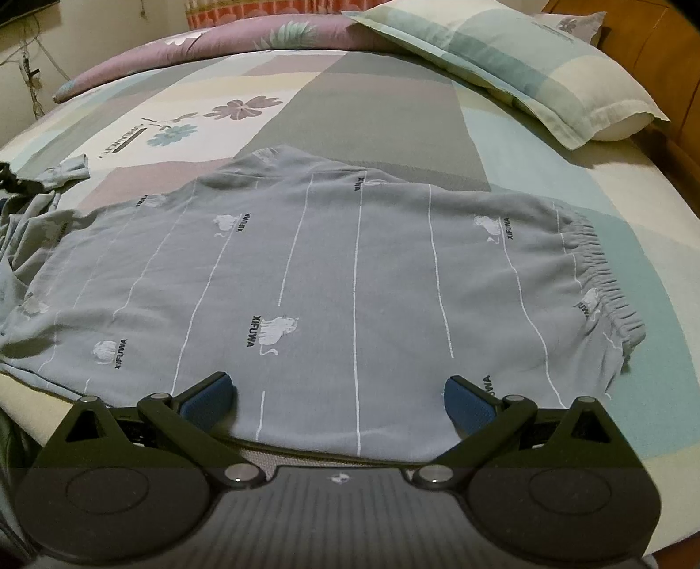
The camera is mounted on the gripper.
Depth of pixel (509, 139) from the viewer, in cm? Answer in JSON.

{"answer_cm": 35.6}

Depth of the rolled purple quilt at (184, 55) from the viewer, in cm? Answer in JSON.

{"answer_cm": 74.4}

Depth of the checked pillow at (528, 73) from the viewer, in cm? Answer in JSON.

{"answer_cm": 37.2}

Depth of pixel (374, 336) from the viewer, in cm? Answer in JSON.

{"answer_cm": 16.3}

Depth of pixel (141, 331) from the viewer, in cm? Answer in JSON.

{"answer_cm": 15.9}

